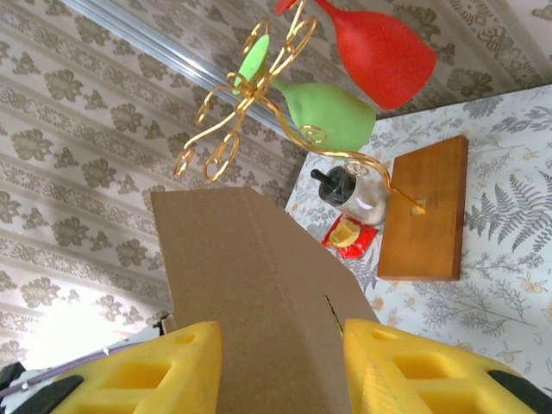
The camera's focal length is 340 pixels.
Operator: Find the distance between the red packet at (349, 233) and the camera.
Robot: 58.0 cm
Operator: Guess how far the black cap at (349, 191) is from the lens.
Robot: 52.4 cm
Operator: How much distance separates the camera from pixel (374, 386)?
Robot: 6.7 cm
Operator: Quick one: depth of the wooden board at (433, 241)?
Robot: 45.1 cm
